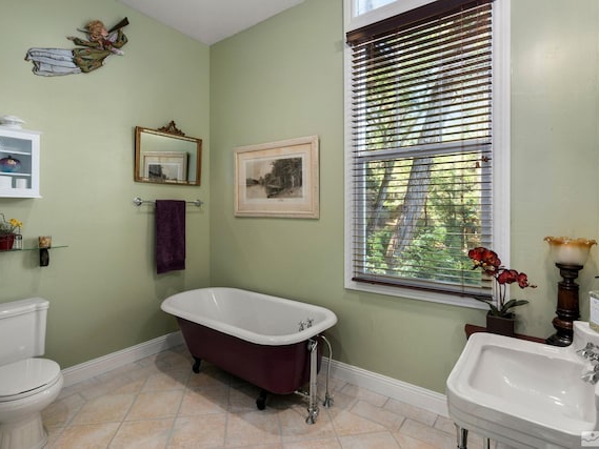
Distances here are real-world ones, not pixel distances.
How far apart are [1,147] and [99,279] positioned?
3.61 feet

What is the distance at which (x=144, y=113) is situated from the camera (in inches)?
112

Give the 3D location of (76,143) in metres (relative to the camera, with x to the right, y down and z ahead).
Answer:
(-1.65, -0.60, 2.44)

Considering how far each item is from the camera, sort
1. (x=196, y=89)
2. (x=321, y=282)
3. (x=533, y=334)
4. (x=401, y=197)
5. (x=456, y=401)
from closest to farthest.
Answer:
(x=456, y=401)
(x=533, y=334)
(x=401, y=197)
(x=321, y=282)
(x=196, y=89)

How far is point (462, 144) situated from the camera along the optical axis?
189 centimetres

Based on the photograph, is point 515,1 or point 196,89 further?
point 196,89

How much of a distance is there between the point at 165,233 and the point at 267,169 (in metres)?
1.08

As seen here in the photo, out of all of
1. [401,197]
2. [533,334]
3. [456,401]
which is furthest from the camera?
[401,197]

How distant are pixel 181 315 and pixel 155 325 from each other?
0.85m

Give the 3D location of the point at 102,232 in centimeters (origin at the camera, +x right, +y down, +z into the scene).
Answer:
(-157, 7, 261)

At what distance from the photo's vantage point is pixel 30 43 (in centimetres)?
221

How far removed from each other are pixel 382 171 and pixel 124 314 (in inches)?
94.8

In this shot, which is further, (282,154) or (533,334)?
(282,154)

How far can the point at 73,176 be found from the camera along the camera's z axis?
7.99ft

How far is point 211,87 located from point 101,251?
6.20ft

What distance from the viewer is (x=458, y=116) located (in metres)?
1.91

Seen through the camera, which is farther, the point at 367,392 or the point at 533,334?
the point at 367,392

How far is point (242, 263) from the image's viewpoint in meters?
3.09

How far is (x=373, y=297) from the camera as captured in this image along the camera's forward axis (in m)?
2.27

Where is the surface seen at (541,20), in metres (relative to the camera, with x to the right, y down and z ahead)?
(1.27, -1.07, 1.65)

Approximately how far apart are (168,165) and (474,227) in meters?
2.56

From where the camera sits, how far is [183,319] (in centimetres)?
240

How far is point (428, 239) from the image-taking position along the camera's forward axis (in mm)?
2035
